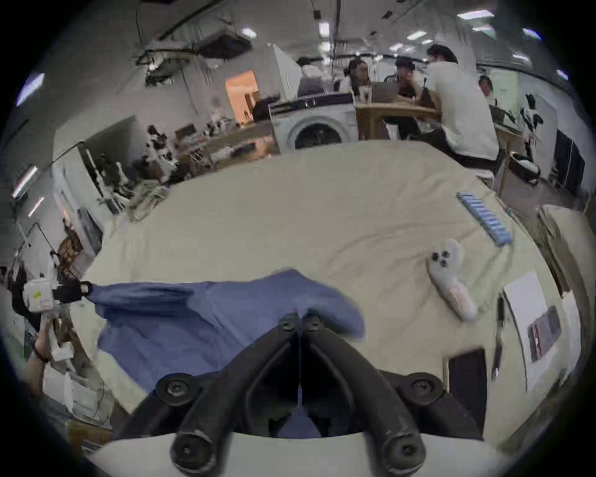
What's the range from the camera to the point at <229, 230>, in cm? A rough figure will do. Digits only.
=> 44
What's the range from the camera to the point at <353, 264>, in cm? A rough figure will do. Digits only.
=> 28
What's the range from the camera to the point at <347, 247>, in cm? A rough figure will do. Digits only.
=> 31
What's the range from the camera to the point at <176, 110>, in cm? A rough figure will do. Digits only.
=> 367
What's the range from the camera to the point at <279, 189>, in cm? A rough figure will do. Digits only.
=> 54
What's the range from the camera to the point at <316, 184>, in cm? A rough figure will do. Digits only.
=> 51
